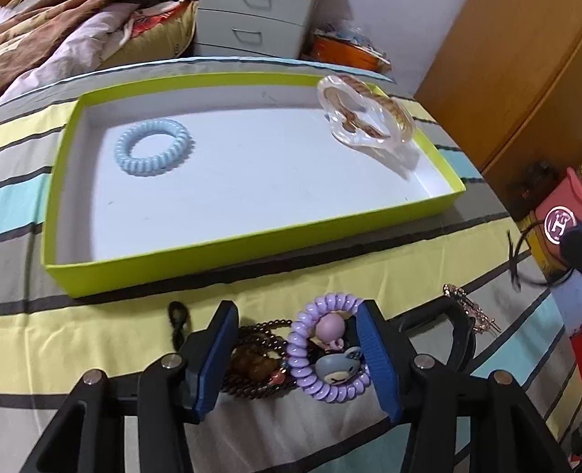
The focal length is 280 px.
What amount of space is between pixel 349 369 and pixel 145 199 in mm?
143

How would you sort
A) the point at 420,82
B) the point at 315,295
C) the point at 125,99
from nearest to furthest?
the point at 315,295, the point at 125,99, the point at 420,82

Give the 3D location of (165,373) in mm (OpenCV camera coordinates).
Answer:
(-37, 41, 70)

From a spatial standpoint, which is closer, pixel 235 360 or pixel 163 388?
pixel 163 388

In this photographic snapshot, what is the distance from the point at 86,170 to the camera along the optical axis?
14.9 cm

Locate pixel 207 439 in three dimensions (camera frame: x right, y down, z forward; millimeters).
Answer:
(-38, 90, 97)

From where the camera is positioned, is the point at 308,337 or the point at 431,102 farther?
the point at 431,102

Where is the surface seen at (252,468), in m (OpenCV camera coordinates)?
(-0.018, 0.104, 0.093)

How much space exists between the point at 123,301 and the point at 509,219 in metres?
0.365

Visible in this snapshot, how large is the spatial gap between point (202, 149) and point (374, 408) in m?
0.193

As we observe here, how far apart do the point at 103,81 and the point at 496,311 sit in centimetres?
42.3

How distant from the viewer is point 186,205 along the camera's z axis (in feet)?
0.512

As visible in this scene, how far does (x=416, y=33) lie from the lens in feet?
3.222

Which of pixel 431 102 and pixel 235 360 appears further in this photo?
pixel 431 102

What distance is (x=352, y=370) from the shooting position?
0.112 meters

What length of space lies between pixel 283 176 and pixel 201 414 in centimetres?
15.5

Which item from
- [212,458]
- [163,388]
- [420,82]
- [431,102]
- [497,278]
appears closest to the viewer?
[163,388]

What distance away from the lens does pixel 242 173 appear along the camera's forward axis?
180mm

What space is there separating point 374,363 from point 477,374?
12.1 centimetres

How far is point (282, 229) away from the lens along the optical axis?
0.416 ft

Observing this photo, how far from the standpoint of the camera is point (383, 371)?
80 millimetres

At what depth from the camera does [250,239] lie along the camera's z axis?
0.408ft

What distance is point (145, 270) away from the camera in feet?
0.370
